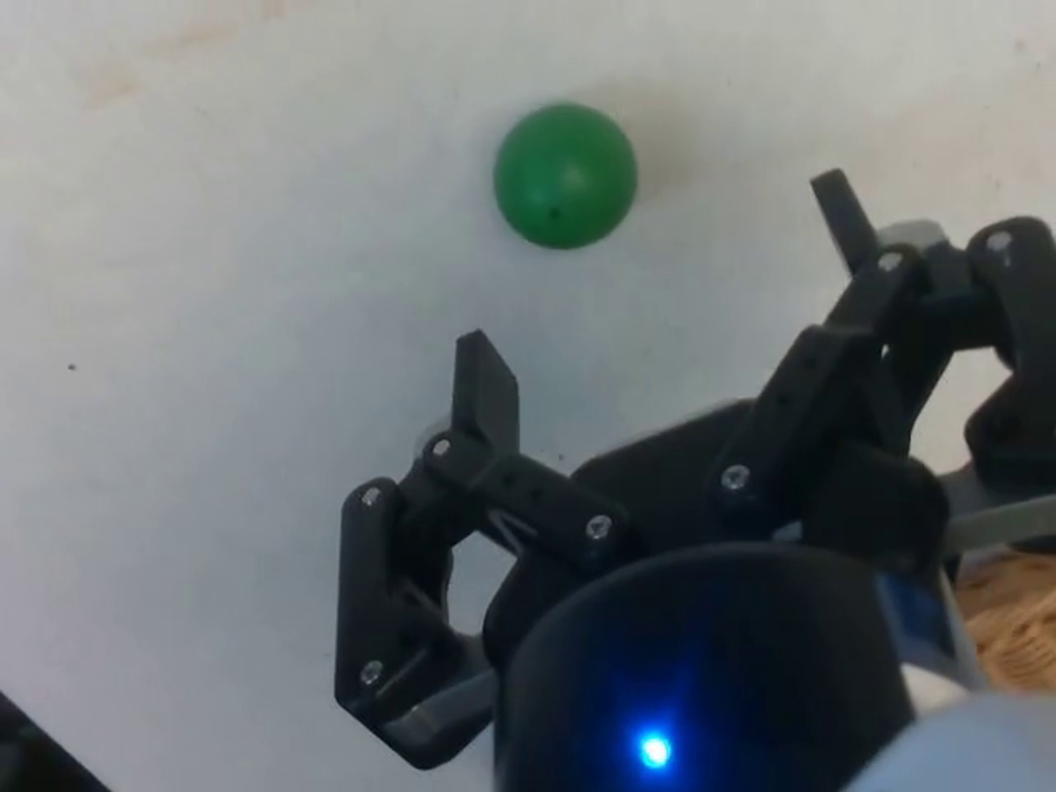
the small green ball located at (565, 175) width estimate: 4.2cm.
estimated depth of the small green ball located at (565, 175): 28.6cm.
